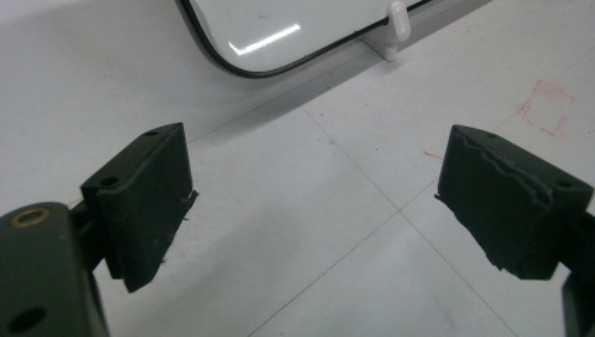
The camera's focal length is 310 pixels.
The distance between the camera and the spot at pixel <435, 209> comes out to 15.5 cm.
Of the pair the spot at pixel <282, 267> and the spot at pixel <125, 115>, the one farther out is the spot at pixel <125, 115>.
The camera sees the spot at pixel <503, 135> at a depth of 18.3 cm.
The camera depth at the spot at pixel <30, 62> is 17.8 cm.
